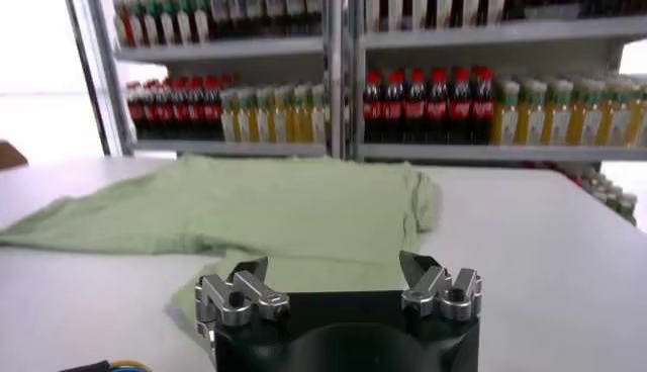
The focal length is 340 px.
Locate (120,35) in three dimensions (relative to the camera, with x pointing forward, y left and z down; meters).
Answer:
(1.313, 0.816, -0.609)

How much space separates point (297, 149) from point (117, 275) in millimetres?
903

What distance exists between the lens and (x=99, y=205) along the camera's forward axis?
1.814ft

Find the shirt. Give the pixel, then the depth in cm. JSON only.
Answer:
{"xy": [264, 206], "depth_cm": 52.4}

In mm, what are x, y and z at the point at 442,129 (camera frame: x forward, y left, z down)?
(1114, -383, -200)

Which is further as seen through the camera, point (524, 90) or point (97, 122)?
point (97, 122)

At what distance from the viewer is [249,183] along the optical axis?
2.071 ft

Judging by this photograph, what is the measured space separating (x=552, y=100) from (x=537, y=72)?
346mm

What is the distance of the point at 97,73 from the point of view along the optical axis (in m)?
2.096

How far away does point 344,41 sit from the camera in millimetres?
1029

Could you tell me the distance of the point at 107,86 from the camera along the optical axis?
208.2 cm

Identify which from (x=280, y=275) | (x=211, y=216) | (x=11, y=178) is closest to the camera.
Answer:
(x=280, y=275)

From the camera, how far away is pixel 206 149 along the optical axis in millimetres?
1326

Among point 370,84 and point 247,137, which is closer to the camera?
point 370,84

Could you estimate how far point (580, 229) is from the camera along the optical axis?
0.408 m

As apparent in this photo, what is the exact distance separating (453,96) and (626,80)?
1.607 ft

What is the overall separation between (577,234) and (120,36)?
1.588m

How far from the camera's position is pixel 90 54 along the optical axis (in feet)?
6.745
